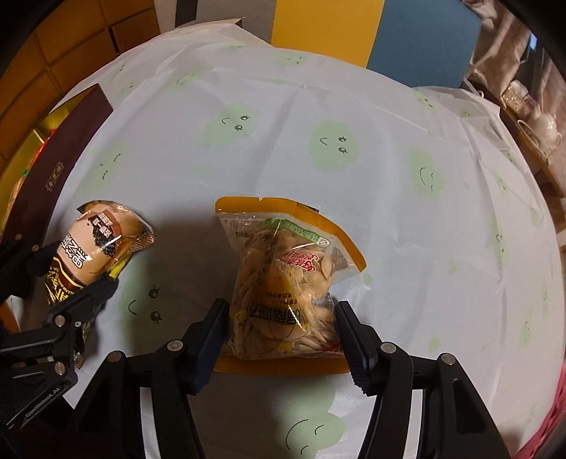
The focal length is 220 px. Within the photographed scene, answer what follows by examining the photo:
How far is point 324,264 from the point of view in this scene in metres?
0.102

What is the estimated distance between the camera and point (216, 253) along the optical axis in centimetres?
12.9

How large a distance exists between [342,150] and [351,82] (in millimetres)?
150

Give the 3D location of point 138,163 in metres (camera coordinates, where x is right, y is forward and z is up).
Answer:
(-0.124, 0.151, 0.073)

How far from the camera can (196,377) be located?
2.48 inches

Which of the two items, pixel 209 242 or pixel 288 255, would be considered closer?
pixel 288 255

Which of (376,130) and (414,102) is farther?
(414,102)

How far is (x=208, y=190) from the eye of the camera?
0.144 meters

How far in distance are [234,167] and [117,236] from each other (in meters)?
0.096

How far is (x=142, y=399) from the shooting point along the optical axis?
91mm

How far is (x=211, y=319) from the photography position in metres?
0.089

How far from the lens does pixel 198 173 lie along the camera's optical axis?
5.87 inches

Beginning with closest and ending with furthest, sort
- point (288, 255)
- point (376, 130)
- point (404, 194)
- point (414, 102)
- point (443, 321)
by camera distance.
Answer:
1. point (288, 255)
2. point (443, 321)
3. point (404, 194)
4. point (376, 130)
5. point (414, 102)

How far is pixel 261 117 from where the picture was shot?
0.576 feet

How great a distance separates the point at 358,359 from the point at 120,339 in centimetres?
13.8

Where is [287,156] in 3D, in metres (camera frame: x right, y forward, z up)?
(0.006, 0.160, 0.070)

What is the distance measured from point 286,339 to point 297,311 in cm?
1.4
